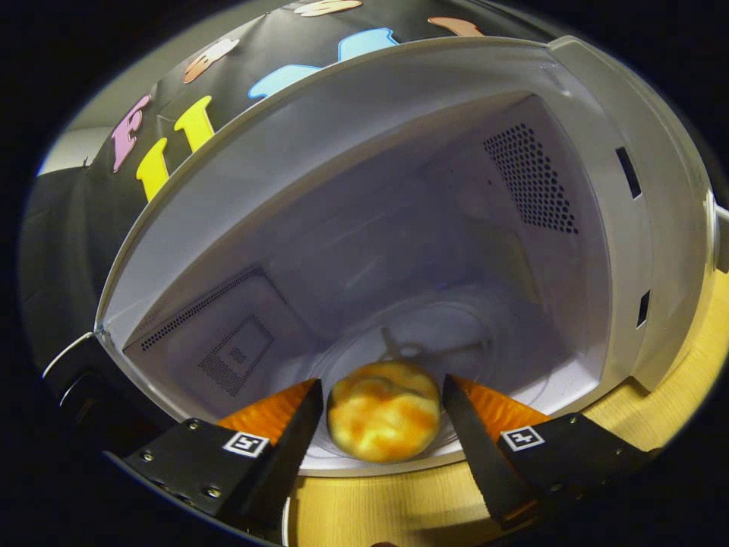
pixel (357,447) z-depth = 9.7 cm
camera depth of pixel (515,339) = 15.7 cm
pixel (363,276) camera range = 29.0 cm
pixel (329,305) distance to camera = 30.8 cm
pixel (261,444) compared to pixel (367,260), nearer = pixel (261,444)
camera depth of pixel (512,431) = 6.1 cm
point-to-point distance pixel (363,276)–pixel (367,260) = 2.4 cm
